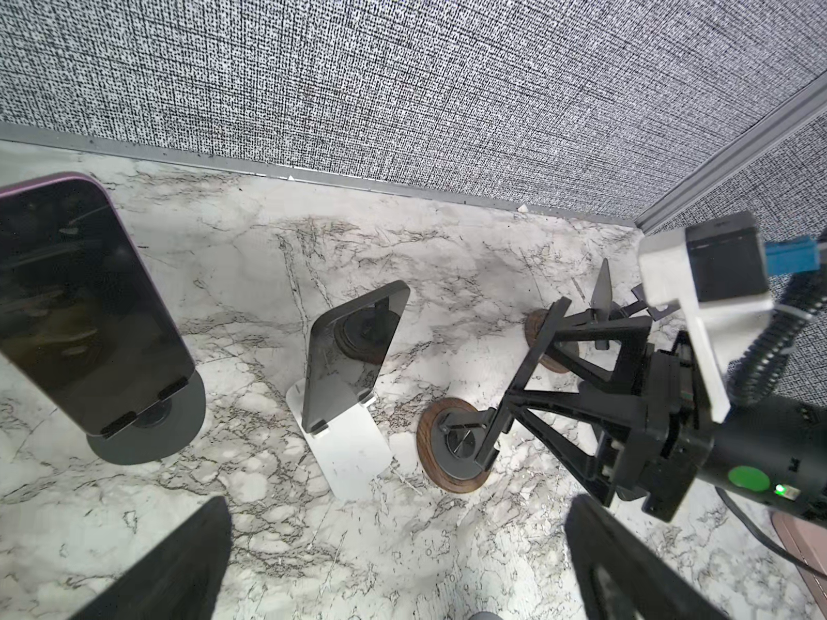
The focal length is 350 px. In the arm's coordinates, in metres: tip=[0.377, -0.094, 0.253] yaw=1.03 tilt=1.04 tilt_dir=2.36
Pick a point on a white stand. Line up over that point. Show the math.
White stand: at (350, 448)
Going straight down, the gripper lands at: (286, 529)
Error right in the image ≈ 0.049 m
Error up in the image ≈ 0.062 m
Image right, in the arm's axes = (cos(yaw), sin(yaw)) = (cos(1.03), sin(1.03)) = (0.515, 0.857)
Image up, in the arm's axes = (-sin(yaw), cos(yaw)) = (-0.857, 0.515)
Move = error right × image right + error up × image up = 0.049 × (0.515, 0.857) + 0.062 × (-0.857, 0.515) = (-0.028, 0.074) m
Target = tip + move = (0.377, -0.094) + (-0.028, 0.074) = (0.349, -0.020) m
Distance to move = √((-0.028)² + 0.074²) = 0.079 m
Already lined up (within 0.02 m)? 0.079 ≥ 0.02, so no
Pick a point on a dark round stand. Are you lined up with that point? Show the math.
Dark round stand: at (167, 424)
Going straight down, the gripper lands at: (286, 529)
Error right in the image ≈ -0.108 m
Error up in the image ≈ 0.071 m
Image right, in the arm's axes = (cos(yaw), sin(yaw)) = (cos(1.03), sin(1.03)) = (0.515, 0.857)
Image up, in the arm's axes = (-sin(yaw), cos(yaw)) = (-0.857, 0.515)
Move = error right × image right + error up × image up = -0.108 × (0.515, 0.857) + 0.071 × (-0.857, 0.515) = (-0.116, -0.056) m
Target = tip + move = (0.377, -0.094) + (-0.116, -0.056) = (0.261, -0.150) m
Distance to move = √((-0.116)² + (-0.056)²) = 0.129 m
Lined up (within 0.02 m)? 0.129 ≥ 0.02, so no
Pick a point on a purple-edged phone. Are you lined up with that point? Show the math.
Purple-edged phone: at (26, 252)
Going straight down, the gripper lands at: (286, 529)
Error right in the image ≈ -0.150 m
Error up in the image ≈ 0.102 m
Image right, in the arm's axes = (cos(yaw), sin(yaw)) = (cos(1.03), sin(1.03)) = (0.515, 0.857)
Image up, in the arm's axes = (-sin(yaw), cos(yaw)) = (-0.857, 0.515)
Move = error right × image right + error up × image up = -0.150 × (0.515, 0.857) + 0.102 × (-0.857, 0.515) = (-0.165, -0.076) m
Target = tip + move = (0.377, -0.094) + (-0.165, -0.076) = (0.212, -0.170) m
Distance to move = √((-0.165)² + (-0.076)²) = 0.182 m
Lined up (within 0.02 m)? 0.182 ≥ 0.02, so no
